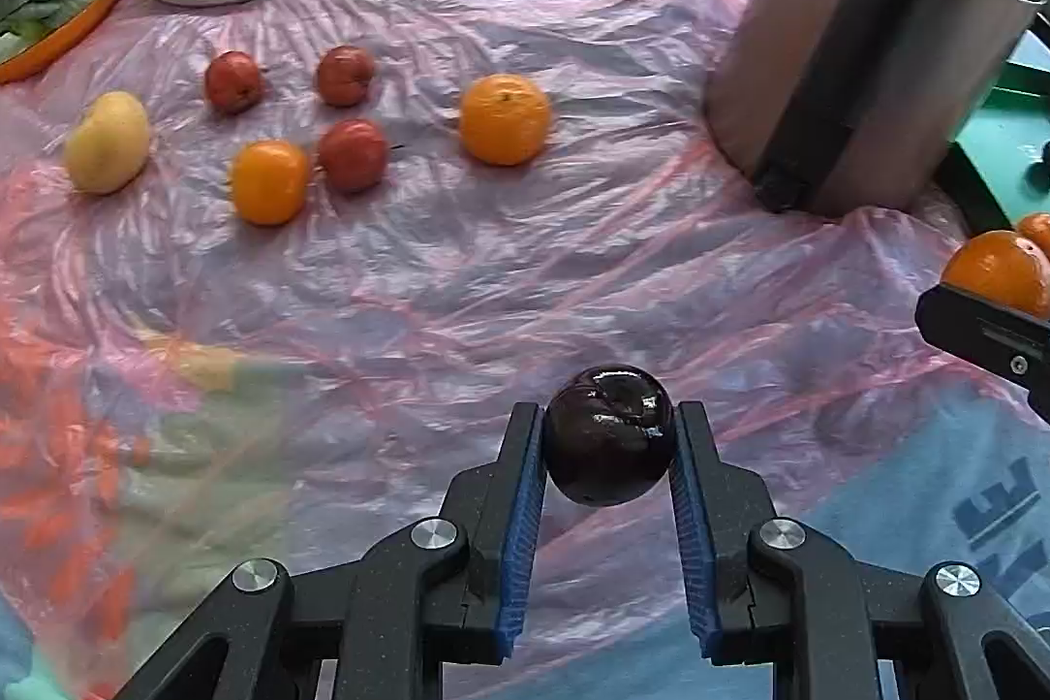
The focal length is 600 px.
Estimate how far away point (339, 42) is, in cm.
30.4
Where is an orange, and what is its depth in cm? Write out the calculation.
Pixel: (504, 113)
Edges: (460, 116), (550, 123)
Size in the image = √((550 − 460)² + (123 − 116)²) = 90 px
Physical size ≈ 4.2 cm
Depth = focal length × physical size / size in the image = 600 × 4.2 / 90 = 28.0 cm
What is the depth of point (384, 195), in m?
0.253
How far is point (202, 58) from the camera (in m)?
0.283
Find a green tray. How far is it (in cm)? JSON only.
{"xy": [1015, 110], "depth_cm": 42.6}
